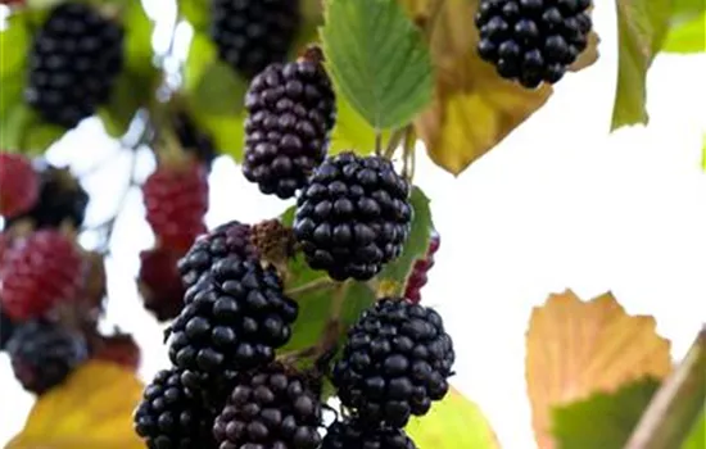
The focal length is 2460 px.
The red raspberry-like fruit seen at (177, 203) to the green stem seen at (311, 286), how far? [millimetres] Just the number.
157

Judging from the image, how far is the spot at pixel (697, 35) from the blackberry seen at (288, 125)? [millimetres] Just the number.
144

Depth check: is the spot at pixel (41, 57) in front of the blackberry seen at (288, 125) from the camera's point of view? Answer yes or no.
no

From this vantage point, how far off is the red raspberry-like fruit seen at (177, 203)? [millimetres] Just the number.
566

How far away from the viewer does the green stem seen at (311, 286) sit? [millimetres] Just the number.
414

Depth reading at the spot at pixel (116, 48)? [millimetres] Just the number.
608

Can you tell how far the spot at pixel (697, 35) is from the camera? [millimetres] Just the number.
545

